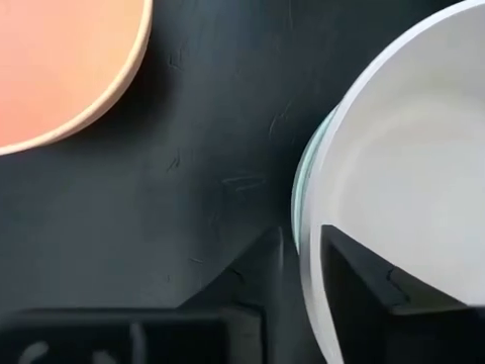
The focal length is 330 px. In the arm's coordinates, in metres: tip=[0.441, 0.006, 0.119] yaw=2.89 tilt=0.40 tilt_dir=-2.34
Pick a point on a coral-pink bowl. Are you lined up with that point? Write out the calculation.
Coral-pink bowl: pixel (43, 56)
Going straight down, the gripper lands at: (251, 211)
Gap right in the picture ≈ -0.127 m
Gap up in the picture ≈ 0.097 m
Picture right, in the arm's axes = (cos(yaw), sin(yaw)) = (cos(2.89), sin(2.89)) = (-0.969, 0.249)
Picture up, in the arm's axes = (-sin(yaw), cos(yaw)) = (-0.249, -0.969)
Move = gap right * picture right + gap up * picture up = -0.127 * (-0.969, 0.249) + 0.097 * (-0.249, -0.969) = (0.099, -0.126) m
Target = tip + move = (0.441, 0.006) + (0.099, -0.126) = (0.540, -0.120) m
Length of the move = sqrt(0.099^2 + (-0.126)^2) = 0.160 m
Lined up (within 0.02 m)? 0.160 >= 0.02, so no
